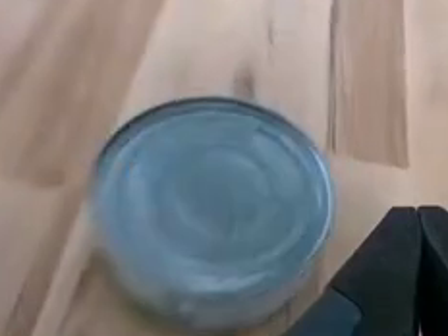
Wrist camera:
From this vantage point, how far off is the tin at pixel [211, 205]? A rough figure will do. roughly 23 centimeters
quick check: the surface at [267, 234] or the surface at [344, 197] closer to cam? the surface at [267, 234]
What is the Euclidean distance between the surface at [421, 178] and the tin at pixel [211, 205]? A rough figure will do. roughly 11 centimeters
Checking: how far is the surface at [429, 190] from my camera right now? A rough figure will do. roughly 28 centimeters
